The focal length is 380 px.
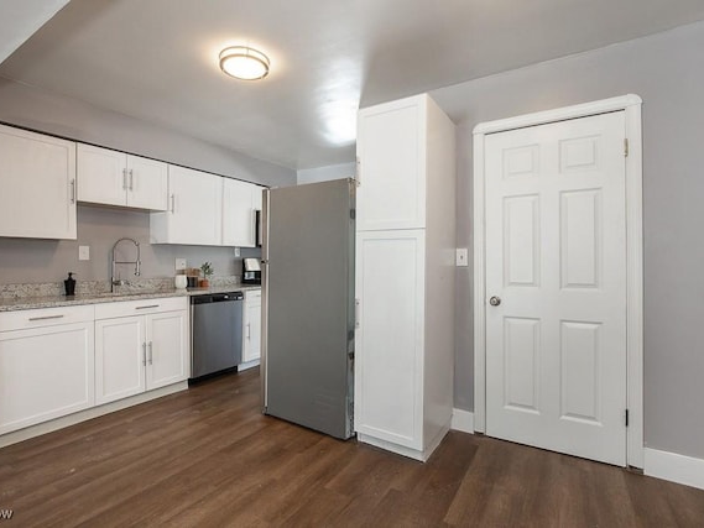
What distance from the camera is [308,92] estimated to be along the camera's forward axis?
2.96 metres

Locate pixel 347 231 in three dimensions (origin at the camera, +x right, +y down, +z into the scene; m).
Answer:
(-0.03, -0.21, 2.55)

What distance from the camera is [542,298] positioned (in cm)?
249

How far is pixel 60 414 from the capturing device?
8.48 ft

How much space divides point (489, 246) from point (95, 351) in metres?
2.96

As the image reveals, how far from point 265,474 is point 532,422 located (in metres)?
1.71

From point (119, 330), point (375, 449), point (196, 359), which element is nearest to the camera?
point (375, 449)

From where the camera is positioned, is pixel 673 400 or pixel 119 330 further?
pixel 119 330

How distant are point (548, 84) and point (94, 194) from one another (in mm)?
3495

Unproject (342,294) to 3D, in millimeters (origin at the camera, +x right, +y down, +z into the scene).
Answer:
(-69, 209, 2566)

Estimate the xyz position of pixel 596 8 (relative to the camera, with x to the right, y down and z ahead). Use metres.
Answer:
(1.25, -1.31, 1.98)

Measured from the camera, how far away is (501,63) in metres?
2.54

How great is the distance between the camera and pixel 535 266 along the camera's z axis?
8.26ft

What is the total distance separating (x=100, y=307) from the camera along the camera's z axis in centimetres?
281

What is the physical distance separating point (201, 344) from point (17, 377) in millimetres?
1409

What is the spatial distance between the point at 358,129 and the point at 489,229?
1129 millimetres

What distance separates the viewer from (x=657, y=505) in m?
1.91

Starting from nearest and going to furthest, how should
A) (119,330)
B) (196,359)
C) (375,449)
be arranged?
(375,449) → (119,330) → (196,359)

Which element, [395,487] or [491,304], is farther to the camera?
[491,304]

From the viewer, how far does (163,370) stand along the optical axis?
328cm

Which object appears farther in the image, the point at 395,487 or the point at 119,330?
the point at 119,330

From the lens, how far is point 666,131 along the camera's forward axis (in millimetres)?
2179

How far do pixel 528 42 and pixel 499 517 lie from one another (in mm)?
2576
